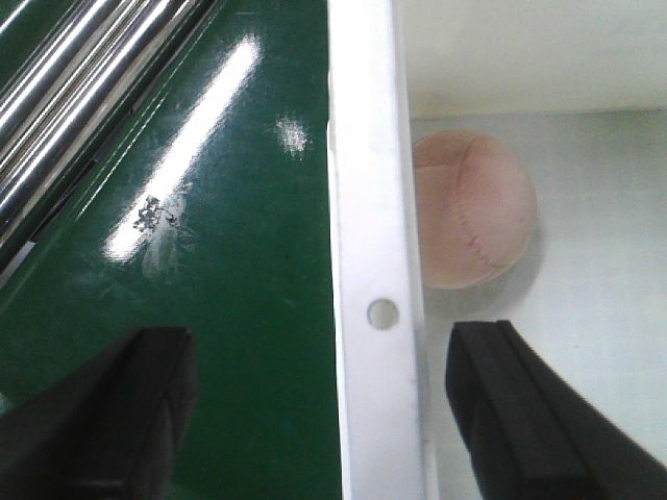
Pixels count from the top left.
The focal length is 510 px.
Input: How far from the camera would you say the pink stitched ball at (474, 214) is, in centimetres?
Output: The pink stitched ball at (474, 214) sits about 27.0 cm away.
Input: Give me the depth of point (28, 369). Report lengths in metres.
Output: I'd say 0.344 m.
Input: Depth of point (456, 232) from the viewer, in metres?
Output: It's 0.271 m away.
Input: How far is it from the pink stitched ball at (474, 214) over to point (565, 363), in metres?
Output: Approximately 0.114 m.
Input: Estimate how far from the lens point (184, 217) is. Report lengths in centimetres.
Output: The depth is 36.9 cm.
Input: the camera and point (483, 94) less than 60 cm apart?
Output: Yes
